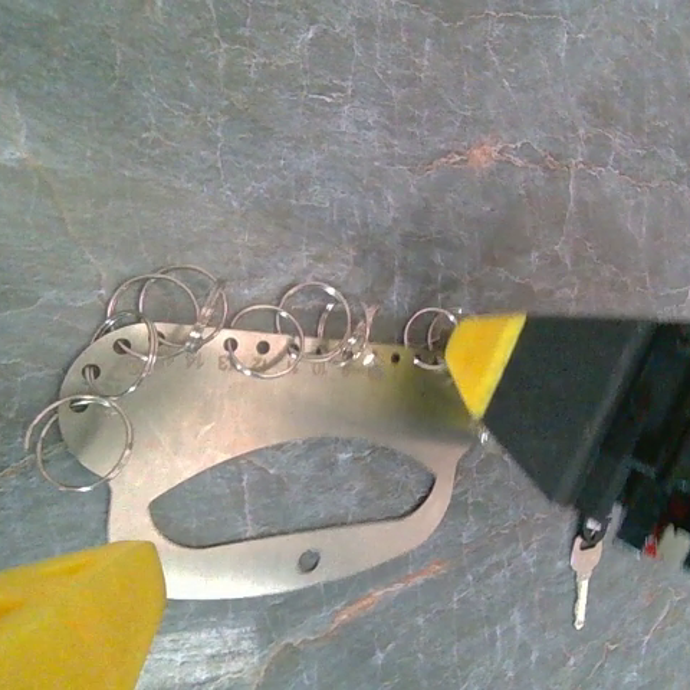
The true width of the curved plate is 7.4 centimetres.
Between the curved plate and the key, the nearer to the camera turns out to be the curved plate.
